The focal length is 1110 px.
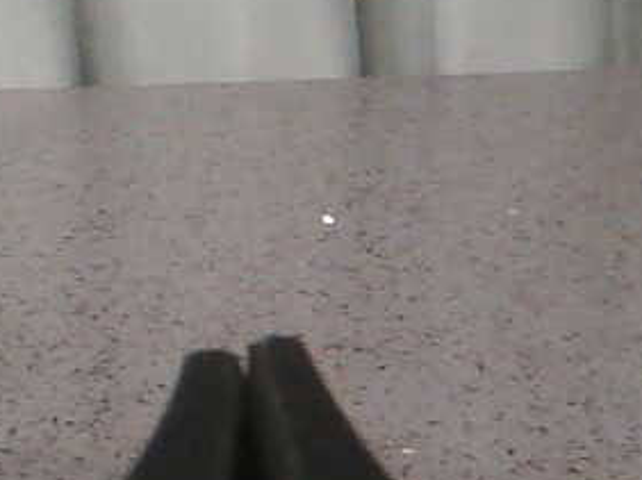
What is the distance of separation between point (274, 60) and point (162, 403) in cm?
34.6

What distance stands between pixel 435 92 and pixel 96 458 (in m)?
0.352

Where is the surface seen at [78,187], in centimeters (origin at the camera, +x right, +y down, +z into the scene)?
(-10.9, -2.3, 49.7)

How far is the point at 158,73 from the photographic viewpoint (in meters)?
0.669

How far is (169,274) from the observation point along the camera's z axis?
0.410 m

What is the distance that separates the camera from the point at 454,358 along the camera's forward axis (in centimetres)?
34.7

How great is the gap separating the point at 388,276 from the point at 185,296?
72mm

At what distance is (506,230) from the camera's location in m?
0.433

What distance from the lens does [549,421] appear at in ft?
1.033

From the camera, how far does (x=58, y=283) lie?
1.339ft

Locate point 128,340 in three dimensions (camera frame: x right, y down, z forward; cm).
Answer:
(-6.3, 3.3, 36.6)

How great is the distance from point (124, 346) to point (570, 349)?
0.457 ft

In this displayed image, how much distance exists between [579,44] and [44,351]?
0.387m

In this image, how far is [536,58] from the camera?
2.079ft

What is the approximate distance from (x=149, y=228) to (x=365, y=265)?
0.096 m

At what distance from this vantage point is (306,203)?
18.39 inches

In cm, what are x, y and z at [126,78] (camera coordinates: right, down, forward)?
(-12.0, -9.9, 67.4)

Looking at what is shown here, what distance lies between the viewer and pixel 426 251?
0.419 meters
